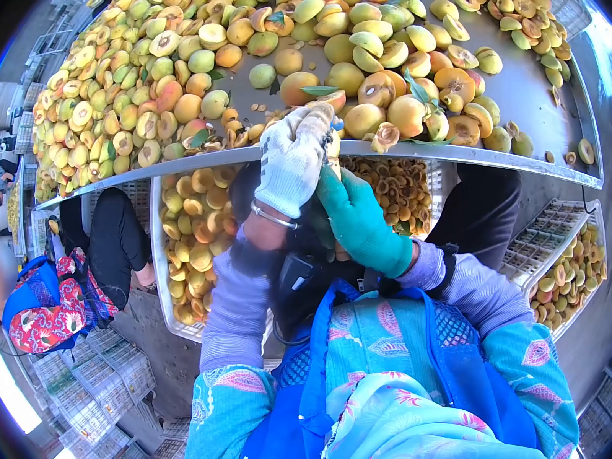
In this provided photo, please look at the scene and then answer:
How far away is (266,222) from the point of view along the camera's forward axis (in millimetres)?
233

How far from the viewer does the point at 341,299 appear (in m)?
0.325

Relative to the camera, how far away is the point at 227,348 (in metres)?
0.246

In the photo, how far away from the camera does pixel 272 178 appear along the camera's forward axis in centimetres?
21.6

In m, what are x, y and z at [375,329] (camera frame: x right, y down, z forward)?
(0.074, 0.109, 0.231)

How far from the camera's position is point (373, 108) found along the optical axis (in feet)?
0.892

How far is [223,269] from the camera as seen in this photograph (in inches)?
10.06

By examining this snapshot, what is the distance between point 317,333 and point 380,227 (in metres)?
0.115

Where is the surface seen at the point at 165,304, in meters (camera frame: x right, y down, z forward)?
(-0.449, 0.237, 0.624)

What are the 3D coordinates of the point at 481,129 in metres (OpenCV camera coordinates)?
(0.270, -0.157, 0.264)

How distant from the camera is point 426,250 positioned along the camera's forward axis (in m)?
0.226

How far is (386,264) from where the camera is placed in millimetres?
224

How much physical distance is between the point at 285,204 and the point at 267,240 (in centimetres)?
4.6

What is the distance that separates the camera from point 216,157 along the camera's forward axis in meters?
0.354
